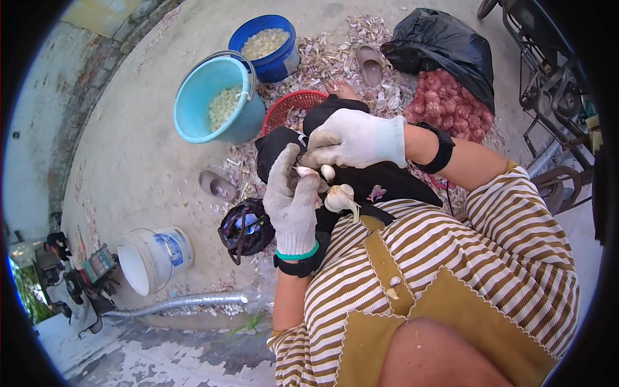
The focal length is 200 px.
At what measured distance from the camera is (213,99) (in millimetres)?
732

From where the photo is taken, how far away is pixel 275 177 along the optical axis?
24.2 cm

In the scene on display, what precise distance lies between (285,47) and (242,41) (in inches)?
9.77

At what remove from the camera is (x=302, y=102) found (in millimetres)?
726

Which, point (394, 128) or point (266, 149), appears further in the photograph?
point (266, 149)

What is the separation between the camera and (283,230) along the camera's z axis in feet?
0.852

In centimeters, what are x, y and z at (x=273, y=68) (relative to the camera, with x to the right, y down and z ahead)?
(-11.8, -48.3, 63.1)

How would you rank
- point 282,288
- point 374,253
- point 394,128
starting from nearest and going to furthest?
point 394,128 → point 374,253 → point 282,288

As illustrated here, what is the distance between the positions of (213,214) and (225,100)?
540 mm

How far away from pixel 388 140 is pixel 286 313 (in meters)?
0.294

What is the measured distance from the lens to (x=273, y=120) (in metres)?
0.753

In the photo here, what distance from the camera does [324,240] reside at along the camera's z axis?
337 mm

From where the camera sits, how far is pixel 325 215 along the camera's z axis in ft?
1.263

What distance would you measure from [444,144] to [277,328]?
1.222 feet

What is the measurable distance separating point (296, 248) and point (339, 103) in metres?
0.368

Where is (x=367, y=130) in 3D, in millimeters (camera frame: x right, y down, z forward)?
(66, -70, 196)

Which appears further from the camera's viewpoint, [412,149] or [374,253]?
[374,253]

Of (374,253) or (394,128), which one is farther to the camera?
(374,253)

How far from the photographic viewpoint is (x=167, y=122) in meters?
0.911

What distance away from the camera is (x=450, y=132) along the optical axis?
1.962 feet

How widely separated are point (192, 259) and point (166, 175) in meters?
0.507

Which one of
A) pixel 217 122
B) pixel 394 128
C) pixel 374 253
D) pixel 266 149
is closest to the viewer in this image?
pixel 394 128

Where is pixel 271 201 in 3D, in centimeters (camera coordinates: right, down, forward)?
(-4.1, 0.7, 24.5)
